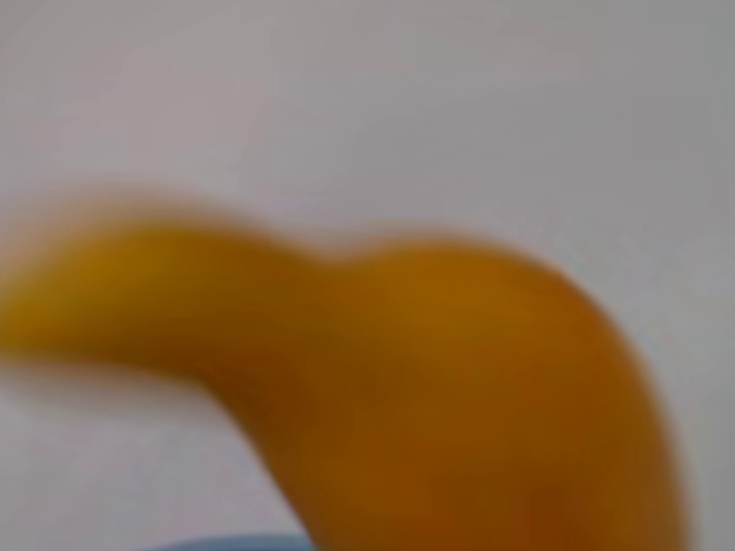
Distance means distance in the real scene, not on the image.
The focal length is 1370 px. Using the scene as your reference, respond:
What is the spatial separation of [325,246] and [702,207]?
0.10 m

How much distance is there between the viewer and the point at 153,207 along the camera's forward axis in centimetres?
38.9

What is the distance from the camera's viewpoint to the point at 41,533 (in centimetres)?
33.0

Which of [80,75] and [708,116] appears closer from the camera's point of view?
[708,116]

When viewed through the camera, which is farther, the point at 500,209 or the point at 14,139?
the point at 14,139

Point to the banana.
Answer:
(484,529)

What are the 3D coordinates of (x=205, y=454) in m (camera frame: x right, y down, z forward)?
(-0.039, 0.043, 0.333)

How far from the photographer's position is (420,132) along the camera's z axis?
0.38 metres

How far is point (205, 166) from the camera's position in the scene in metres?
0.40

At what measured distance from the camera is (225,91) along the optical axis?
41.2cm

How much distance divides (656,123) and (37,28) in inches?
8.16

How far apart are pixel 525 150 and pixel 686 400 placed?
91 millimetres

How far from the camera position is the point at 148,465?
1.098 feet

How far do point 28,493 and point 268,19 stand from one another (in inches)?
6.60

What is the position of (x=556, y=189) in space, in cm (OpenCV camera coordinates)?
(4.9, -2.3, 35.7)

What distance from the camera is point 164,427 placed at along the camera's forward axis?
0.34 meters

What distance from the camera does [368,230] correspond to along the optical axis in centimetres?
36.4
